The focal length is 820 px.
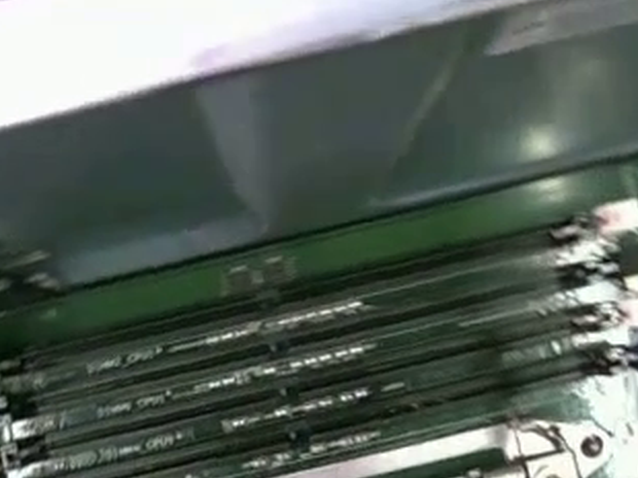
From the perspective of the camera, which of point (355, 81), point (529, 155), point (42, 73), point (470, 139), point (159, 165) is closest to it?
point (42, 73)

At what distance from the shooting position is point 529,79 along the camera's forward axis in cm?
11.1

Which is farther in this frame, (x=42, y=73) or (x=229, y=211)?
(x=229, y=211)

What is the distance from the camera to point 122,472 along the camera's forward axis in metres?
0.18

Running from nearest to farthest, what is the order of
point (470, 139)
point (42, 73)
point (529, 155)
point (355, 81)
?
point (42, 73) < point (355, 81) < point (470, 139) < point (529, 155)

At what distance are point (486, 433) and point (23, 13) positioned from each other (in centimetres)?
16.5

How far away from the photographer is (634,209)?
0.18 metres

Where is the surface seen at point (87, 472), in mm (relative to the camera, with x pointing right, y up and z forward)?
(-54, -55, 185)

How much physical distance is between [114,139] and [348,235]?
0.10m

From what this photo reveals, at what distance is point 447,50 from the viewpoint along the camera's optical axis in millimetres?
91

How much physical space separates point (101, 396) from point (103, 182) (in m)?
0.08

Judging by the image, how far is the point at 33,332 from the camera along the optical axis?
0.19 metres

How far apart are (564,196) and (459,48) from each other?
0.11 meters

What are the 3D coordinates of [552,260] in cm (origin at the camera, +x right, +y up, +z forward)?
(5.4, -0.5, 19.1)

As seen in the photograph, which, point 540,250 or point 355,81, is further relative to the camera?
point 540,250

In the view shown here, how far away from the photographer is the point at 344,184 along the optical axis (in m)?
0.16

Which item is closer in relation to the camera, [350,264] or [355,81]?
[355,81]

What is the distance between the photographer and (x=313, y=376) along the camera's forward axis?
0.19m

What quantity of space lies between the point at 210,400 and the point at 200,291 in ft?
0.08

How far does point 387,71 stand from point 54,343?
12.5cm

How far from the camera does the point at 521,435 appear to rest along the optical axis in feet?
0.62

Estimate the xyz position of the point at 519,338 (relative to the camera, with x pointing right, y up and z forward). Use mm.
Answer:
(47, -23, 191)

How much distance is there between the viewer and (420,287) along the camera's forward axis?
0.19 meters
